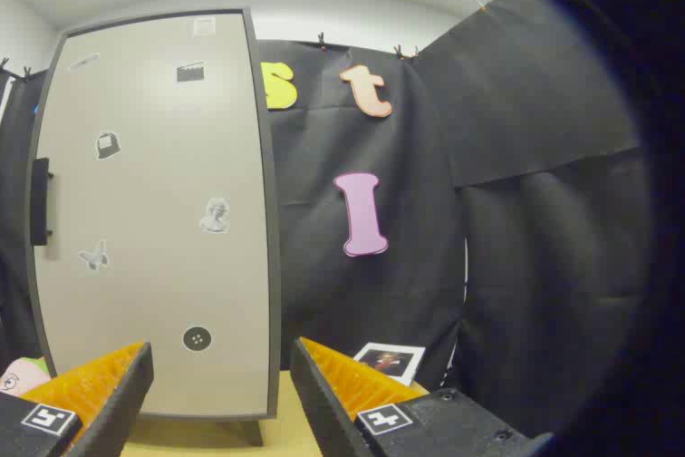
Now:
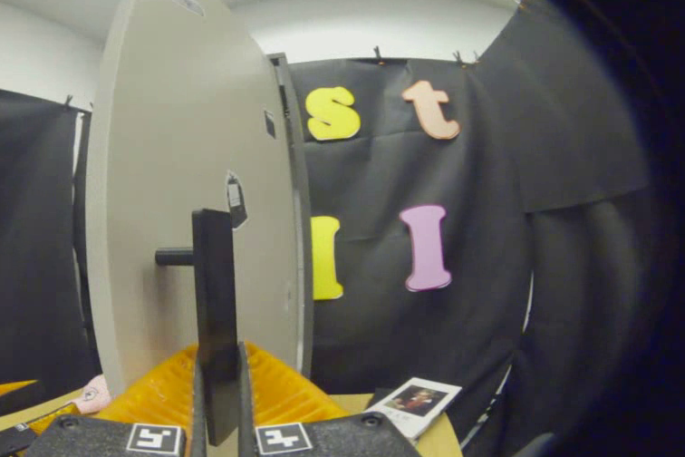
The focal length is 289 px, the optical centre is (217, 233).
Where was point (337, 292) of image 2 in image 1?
hidden
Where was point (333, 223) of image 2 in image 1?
hidden
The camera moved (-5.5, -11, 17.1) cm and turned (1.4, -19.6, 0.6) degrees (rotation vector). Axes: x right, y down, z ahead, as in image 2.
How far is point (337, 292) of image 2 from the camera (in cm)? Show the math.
Match in image 1: hidden, so can't triangulate
Depth ~ 84.6 cm
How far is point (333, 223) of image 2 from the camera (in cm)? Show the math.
Match in image 1: hidden, so can't triangulate
Depth ~ 87.1 cm
